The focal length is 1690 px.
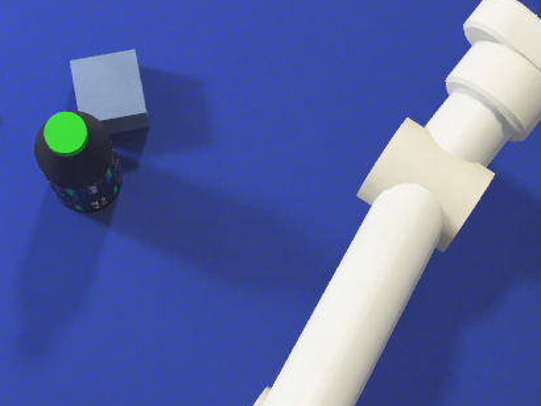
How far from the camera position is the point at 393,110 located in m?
1.38

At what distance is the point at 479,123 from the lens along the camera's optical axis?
1.21 meters

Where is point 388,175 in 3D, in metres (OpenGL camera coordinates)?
(0.083, 0.019, -1.193)

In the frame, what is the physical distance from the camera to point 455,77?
122.0 cm

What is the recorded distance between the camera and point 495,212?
136.7 centimetres

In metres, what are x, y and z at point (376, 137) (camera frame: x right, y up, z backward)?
(0.087, 0.053, -1.376)

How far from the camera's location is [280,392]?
1093 mm

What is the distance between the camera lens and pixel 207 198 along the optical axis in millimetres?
1365

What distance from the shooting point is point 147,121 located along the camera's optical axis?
4.448 ft

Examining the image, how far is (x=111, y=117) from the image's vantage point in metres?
1.32

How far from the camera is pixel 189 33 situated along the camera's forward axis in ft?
4.56
